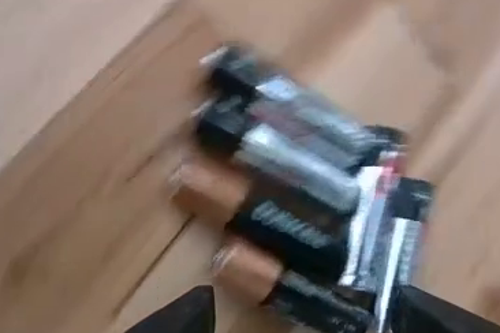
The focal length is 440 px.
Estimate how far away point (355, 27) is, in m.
0.137
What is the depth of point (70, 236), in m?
0.108
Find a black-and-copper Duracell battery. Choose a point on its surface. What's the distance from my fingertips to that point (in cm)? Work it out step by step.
Where the fingertips would meet: at (310, 307), depth ≈ 11.0 cm
Black-and-copper Duracell battery: at (249, 272), depth ≈ 12.0 cm
Ahead = object depth - fingertip depth = 12.0 - 11.0 = 1.0 cm
Right of the fingertips ≈ -1.5 cm
Down from the fingertips ≈ -0.8 cm
Total distance = √(ahead² + right² + down²) = √(1.0² + (-1.5)² + (-0.8)²) = 2.0 cm
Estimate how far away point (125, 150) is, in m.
0.112
